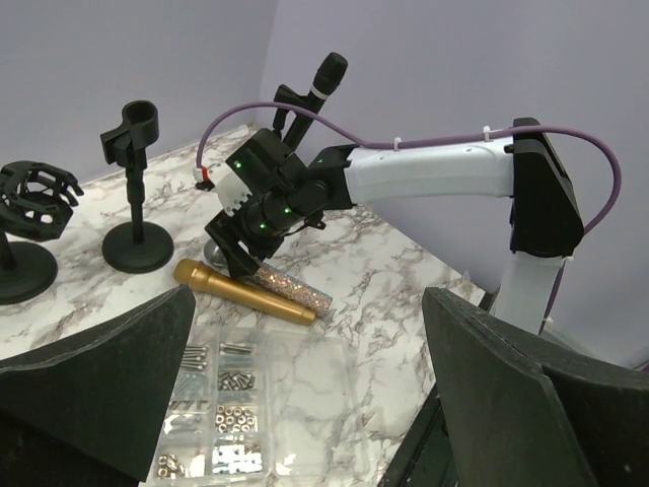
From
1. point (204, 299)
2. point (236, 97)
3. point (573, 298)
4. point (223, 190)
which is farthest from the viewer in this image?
point (236, 97)

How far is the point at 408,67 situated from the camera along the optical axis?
784mm

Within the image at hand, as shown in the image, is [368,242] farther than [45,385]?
Yes

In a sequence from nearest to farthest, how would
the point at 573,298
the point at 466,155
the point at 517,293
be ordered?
the point at 466,155 → the point at 517,293 → the point at 573,298

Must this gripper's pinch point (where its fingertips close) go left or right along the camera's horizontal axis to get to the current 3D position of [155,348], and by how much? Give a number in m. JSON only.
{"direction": "left", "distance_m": 0.044}

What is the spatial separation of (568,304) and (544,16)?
1.792 feet

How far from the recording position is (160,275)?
0.647 meters

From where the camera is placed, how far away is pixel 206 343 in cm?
58.8

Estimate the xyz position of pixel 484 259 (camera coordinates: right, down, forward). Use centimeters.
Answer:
(34.9, 2.4, 88.1)

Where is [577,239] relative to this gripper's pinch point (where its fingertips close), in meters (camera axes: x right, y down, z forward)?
(0.266, -0.027, 0.259)

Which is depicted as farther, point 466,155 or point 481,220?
point 481,220

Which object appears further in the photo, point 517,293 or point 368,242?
point 368,242

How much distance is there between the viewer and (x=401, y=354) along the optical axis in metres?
0.682

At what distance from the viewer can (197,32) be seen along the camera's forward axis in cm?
75.1

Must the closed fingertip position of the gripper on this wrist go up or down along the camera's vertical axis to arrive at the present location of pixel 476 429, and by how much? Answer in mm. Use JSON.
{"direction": "down", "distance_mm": 27}

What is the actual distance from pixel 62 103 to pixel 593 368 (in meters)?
0.775

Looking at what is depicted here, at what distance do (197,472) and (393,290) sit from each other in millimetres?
461

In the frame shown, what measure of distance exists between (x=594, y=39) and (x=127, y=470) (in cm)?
78.4

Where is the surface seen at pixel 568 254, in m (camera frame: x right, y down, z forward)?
(0.258, 0.006, 0.421)

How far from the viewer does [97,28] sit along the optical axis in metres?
0.606

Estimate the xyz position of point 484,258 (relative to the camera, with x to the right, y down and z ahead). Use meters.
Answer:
(0.349, 0.022, 0.880)

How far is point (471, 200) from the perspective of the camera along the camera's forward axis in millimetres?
835

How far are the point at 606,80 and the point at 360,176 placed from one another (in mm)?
474

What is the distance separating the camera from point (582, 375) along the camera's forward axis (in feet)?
0.219

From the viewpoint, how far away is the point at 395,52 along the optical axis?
0.783m

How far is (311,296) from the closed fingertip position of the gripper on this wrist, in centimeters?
51.9

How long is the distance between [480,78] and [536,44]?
0.334 feet
